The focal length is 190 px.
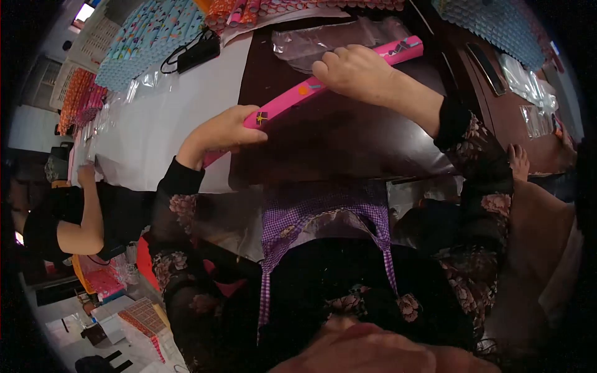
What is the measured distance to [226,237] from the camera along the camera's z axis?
1134 millimetres

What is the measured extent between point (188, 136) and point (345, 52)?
10.20 inches

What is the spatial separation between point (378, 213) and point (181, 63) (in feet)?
2.633

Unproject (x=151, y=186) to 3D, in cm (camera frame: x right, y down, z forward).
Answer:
(-39.8, -0.1, 40.7)

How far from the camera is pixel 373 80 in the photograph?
19.8 cm

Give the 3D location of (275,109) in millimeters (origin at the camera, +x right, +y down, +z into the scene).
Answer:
(-34, -115, 265)

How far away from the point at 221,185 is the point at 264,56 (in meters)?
0.354

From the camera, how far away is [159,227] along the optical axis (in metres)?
0.398

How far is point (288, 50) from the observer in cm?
39.7

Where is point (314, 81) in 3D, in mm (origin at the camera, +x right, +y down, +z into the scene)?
(23, -151, 243)

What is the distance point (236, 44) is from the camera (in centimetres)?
43.5

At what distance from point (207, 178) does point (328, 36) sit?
0.484 meters

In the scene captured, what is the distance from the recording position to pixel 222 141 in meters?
0.260

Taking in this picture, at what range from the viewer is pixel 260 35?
416 mm

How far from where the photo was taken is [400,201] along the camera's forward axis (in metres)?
1.063

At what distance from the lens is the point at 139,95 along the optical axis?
0.496 meters
